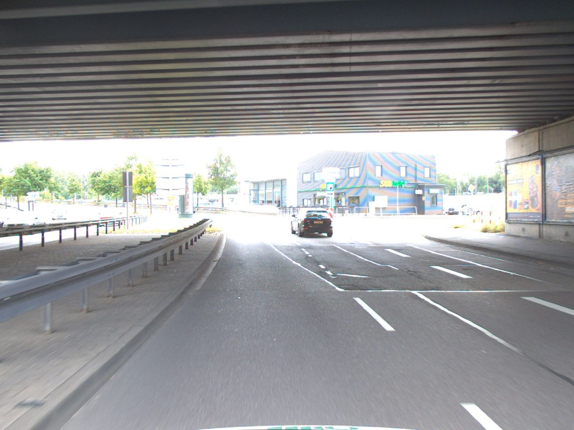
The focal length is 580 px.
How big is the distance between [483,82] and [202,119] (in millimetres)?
11474

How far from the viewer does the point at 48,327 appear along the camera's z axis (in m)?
6.94

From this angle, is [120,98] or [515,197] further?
[515,197]

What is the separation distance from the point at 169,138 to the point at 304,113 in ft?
30.1

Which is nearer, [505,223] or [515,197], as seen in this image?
[515,197]

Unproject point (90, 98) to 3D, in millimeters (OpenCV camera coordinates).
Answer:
(-6783, -3841, 19917)

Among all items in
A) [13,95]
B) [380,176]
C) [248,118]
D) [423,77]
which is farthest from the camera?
[380,176]

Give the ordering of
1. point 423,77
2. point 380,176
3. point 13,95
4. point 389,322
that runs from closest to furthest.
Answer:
point 389,322
point 423,77
point 13,95
point 380,176

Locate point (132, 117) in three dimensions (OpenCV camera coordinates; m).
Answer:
(-6.46, -3.87, 24.08)

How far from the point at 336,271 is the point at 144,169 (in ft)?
217

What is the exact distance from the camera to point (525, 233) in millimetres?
26932

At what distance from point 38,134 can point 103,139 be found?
327 centimetres

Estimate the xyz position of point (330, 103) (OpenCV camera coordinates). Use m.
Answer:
(1.58, -3.90, 21.23)

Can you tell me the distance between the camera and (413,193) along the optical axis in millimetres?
71597

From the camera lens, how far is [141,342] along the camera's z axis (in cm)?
661

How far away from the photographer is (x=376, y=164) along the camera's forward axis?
228 ft

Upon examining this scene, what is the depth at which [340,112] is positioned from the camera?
2329 centimetres

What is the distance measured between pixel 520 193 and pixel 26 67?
2169cm

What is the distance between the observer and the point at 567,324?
26.5 feet

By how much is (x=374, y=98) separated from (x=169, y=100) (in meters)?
7.13

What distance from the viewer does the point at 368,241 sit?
26.7 meters

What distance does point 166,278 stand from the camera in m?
11.9
